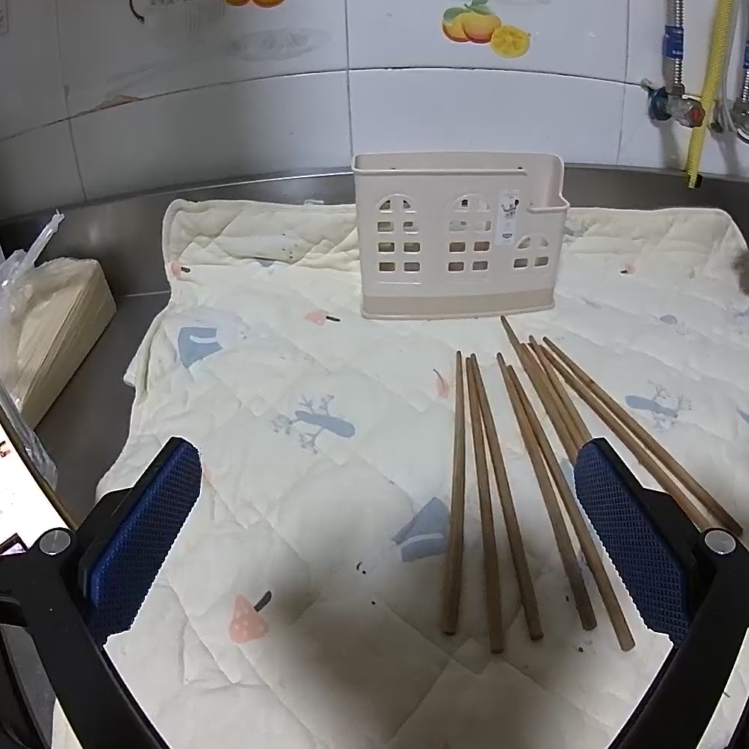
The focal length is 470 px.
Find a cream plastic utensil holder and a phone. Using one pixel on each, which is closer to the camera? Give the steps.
Cream plastic utensil holder: at (460, 234), depth ≈ 39.0 cm
Phone: at (16, 503), depth ≈ 17.6 cm
Depths: 17.6 < 39.0
Closer: phone
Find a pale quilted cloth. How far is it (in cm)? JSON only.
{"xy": [289, 656], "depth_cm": 17.9}
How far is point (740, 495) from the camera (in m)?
0.234
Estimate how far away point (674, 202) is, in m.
0.522
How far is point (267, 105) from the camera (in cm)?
44.5
